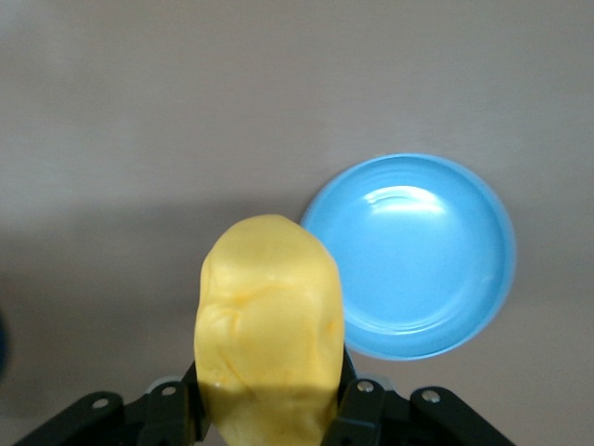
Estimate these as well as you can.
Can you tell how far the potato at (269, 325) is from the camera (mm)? 110 mm from the camera.
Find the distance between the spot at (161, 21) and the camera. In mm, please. 355 mm from the camera.
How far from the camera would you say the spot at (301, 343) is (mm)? Close to 111 mm.
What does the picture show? A black gripper is at the bottom with a smooth, yellow, potato-like object between its fingers, and a round blue plate lies on a plain greyish surface behind it.
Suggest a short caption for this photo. Yellow lump and blue plate
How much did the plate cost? I can't tell from the photo.
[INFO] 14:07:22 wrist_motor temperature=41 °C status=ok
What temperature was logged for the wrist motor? The log gives the wrist motor temperature as 41 °C.
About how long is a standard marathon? About 42.2 kilometres
